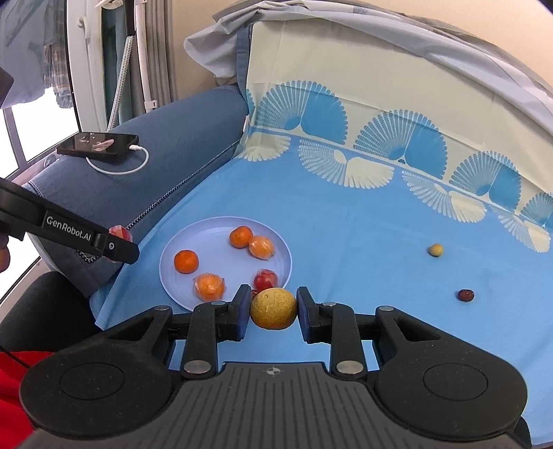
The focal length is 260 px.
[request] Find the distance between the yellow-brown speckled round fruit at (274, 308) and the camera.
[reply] 124mm.
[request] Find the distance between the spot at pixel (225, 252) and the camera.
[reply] 412mm.
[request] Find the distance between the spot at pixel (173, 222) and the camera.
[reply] 444mm.
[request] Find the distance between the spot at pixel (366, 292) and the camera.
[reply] 368mm.
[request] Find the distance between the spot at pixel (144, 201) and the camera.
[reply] 408mm.
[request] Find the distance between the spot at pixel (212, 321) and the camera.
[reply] 83mm.
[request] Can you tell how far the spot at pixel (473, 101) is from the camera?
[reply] 474mm.
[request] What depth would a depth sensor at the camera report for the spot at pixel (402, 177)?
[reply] 627mm.
